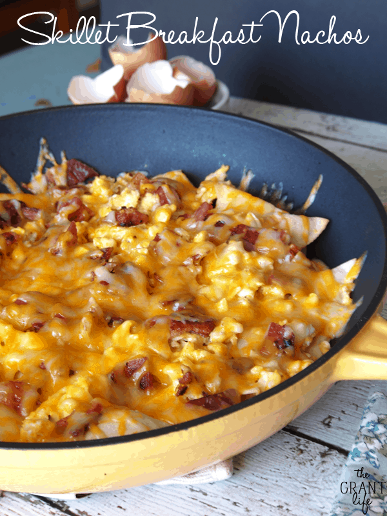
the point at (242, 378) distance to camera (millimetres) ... 356
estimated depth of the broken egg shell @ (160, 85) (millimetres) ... 550
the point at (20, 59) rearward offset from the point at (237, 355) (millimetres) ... 362
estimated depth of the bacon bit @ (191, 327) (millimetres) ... 371
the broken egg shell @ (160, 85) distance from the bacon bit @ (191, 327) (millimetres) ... 237
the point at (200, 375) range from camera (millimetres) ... 353
